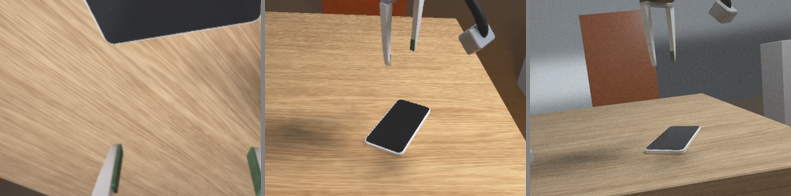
farther target (the spot at (230, 56), the spot at (37, 107))	The spot at (37, 107)
the spot at (223, 193) distance from viewpoint	55.9cm
farther one between the spot at (90, 127) and the spot at (215, 79)	The spot at (90, 127)
the spot at (162, 4) z distance from camera	22.9cm
the spot at (224, 105) distance from viewpoint	33.3cm
measured distance the spot at (230, 56) to the spot at (162, 4)	9.9cm
